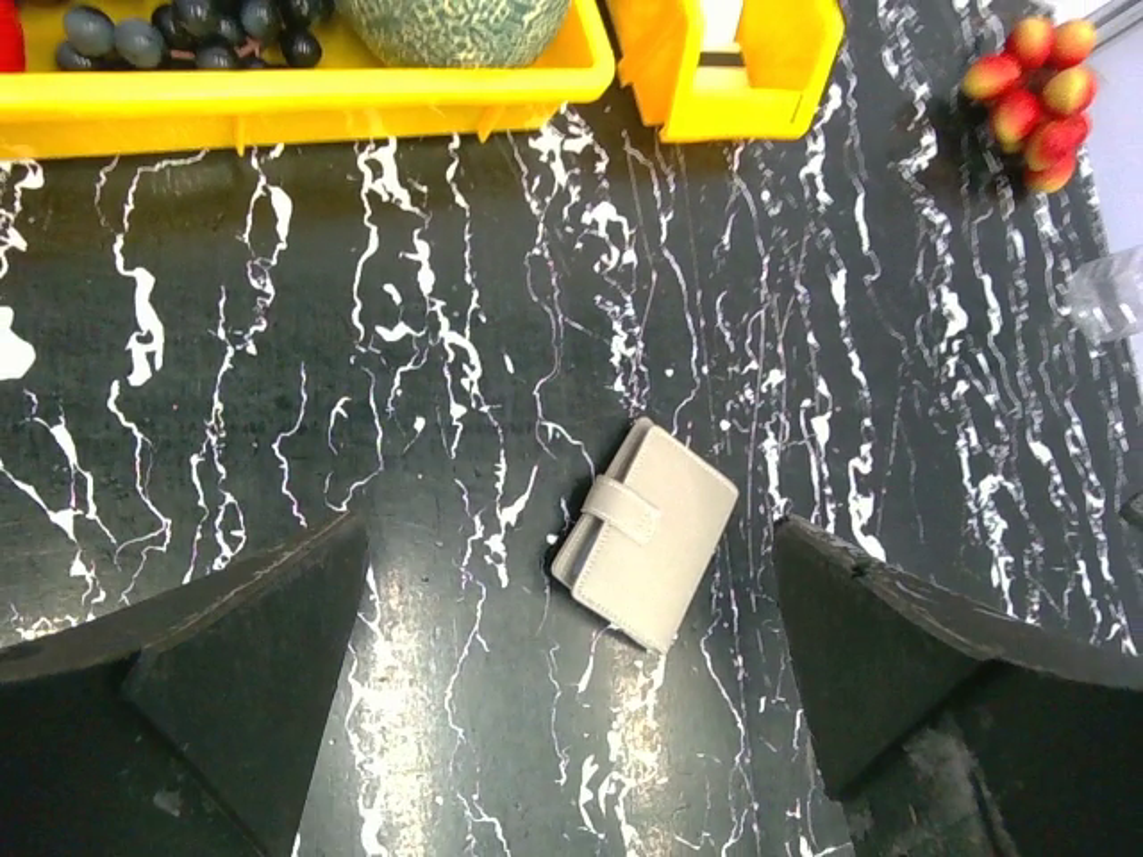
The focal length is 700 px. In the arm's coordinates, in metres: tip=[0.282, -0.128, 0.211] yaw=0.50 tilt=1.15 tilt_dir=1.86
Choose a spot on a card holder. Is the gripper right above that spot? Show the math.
Card holder: at (633, 561)
Going straight down, the gripper lands at: (380, 564)
Gap right in the picture ≈ 0.124 m
Gap up in the picture ≈ 0.005 m
Picture right, in the arm's axes = (cos(yaw), sin(yaw)) = (cos(0.50), sin(0.50)) = (0.878, 0.479)
Picture up, in the arm's axes = (-sin(yaw), cos(yaw)) = (-0.479, 0.878)
Move = gap right * picture right + gap up * picture up = 0.124 * (0.878, 0.479) + 0.005 * (-0.479, 0.878) = (0.106, 0.064) m
Target = tip + move = (0.282, -0.128) + (0.106, 0.064) = (0.388, -0.064) m
Length of the move = sqrt(0.106^2 + 0.064^2) = 0.124 m
Lined up (within 0.02 m)? 0.124 >= 0.02, so no
